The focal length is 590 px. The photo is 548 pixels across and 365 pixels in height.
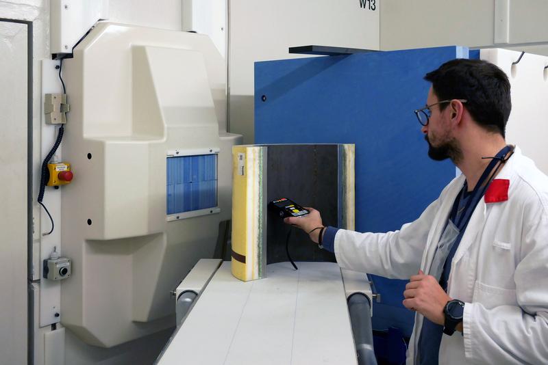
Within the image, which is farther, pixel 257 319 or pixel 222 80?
pixel 222 80

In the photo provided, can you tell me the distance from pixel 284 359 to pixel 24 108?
3.40 feet

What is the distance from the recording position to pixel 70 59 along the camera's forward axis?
174 cm

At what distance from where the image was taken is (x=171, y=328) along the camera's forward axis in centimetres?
213

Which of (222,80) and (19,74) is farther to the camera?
(222,80)

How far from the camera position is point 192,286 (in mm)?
1635

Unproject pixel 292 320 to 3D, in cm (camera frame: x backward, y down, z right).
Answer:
(-140, 33, 4)

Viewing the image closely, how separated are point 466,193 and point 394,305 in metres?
0.55

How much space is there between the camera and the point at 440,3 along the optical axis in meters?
2.75

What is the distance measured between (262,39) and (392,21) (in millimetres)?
844

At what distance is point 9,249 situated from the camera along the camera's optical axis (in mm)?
1669

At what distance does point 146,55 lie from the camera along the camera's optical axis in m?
1.85

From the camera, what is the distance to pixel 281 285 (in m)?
1.64

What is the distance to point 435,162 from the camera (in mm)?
1763

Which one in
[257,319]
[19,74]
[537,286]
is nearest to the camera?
[537,286]

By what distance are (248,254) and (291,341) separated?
1.30 ft

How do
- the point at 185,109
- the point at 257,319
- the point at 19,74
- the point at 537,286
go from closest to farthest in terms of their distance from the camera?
the point at 537,286 < the point at 257,319 < the point at 19,74 < the point at 185,109

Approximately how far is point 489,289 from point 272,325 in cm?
49

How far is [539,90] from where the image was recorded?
2055mm

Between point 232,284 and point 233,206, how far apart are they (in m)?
0.22

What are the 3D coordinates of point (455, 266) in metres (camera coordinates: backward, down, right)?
(-1.35, 0.19, 0.42)

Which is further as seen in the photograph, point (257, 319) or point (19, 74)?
point (19, 74)

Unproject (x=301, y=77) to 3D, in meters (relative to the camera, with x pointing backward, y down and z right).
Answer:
(-1.97, -0.35, 0.09)
